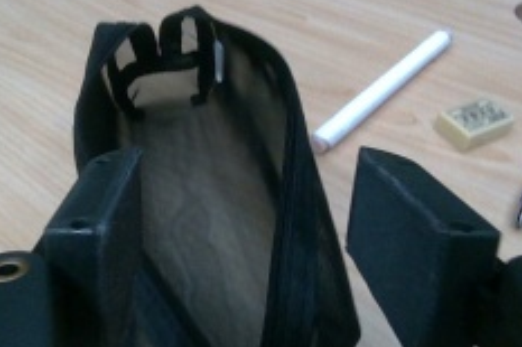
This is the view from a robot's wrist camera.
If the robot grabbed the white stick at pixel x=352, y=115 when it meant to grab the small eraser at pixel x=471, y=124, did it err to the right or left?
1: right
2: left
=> 2
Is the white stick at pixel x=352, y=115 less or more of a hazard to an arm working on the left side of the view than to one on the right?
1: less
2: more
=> 1
